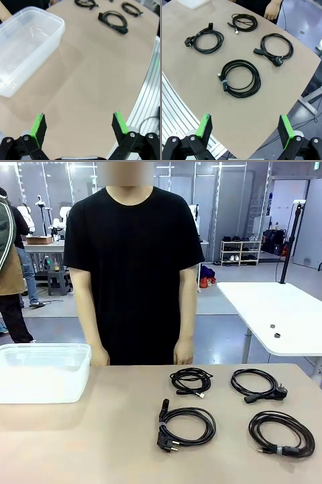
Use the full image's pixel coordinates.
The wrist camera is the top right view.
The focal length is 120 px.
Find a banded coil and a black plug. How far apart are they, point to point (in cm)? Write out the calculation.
Banded coil: at (240, 78), depth: about 47.9 cm
Black plug: at (188, 41), depth: about 51.4 cm
Gap across the image: about 30.6 cm
Depth gap = 51.4 - 47.9 = 3.5 cm
Distance = sqrt(gap across the image^2 + depth gap^2) = sqrt(30.6^2 + 3.5^2) = 30.8 cm
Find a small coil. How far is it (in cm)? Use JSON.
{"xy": [242, 22], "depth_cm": 58.9}
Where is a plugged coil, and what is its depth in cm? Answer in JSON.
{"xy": [277, 48], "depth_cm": 53.5}
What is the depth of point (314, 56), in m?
0.52
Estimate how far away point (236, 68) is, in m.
0.50
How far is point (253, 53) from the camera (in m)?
0.52
